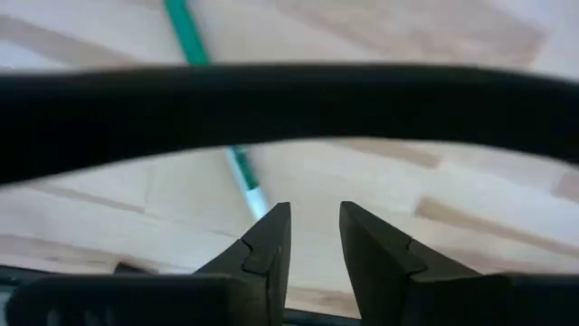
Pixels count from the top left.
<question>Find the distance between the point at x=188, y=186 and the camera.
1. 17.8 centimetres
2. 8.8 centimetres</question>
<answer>1</answer>
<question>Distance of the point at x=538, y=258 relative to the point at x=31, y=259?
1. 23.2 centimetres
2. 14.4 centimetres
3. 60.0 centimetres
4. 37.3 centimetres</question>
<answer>4</answer>
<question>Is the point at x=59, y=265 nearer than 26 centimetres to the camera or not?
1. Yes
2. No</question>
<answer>1</answer>
